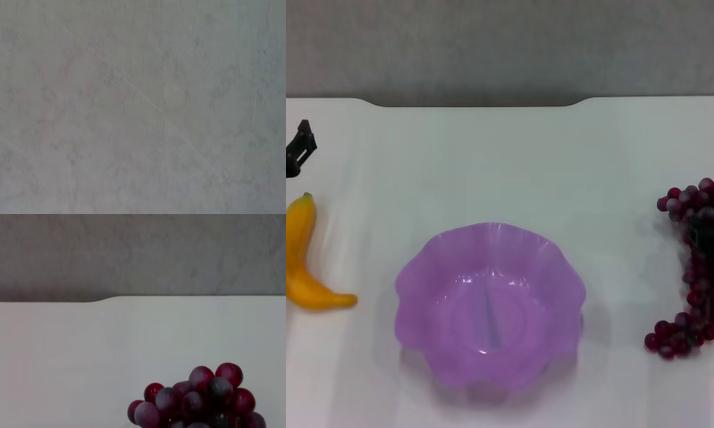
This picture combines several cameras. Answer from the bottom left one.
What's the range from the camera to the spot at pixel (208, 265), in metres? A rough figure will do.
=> 0.45 metres
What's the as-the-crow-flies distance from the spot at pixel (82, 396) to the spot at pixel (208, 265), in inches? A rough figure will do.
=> 11 inches
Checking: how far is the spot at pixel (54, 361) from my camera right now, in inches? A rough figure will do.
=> 13 inches
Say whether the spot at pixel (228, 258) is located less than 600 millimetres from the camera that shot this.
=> yes
